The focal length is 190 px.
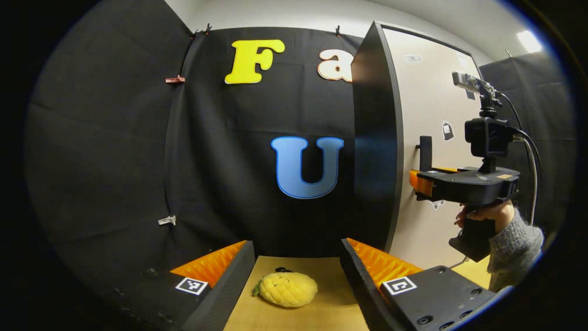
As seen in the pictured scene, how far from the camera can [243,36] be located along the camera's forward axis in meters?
0.739

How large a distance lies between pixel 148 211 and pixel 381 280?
805 mm

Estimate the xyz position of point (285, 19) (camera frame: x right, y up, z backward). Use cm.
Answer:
(-5.2, 99.0, -78.6)

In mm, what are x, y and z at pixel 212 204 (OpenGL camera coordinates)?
(-372, -209, -774)

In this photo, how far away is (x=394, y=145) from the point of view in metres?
0.351

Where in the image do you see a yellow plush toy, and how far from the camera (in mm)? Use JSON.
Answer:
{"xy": [287, 288], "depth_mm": 455}

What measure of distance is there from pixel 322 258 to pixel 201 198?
651 mm

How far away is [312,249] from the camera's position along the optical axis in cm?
81.9

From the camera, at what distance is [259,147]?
0.775 meters

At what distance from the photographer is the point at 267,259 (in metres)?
0.765

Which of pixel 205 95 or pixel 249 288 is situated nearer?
pixel 249 288

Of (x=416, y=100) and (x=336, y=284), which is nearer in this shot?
(x=416, y=100)

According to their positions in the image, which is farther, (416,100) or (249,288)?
(249,288)

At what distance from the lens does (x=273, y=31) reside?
75.9 cm

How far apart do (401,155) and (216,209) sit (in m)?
0.767

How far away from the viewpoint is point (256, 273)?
0.646 m

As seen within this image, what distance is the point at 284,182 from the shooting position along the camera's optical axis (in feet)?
2.598

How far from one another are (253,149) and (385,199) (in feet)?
1.864
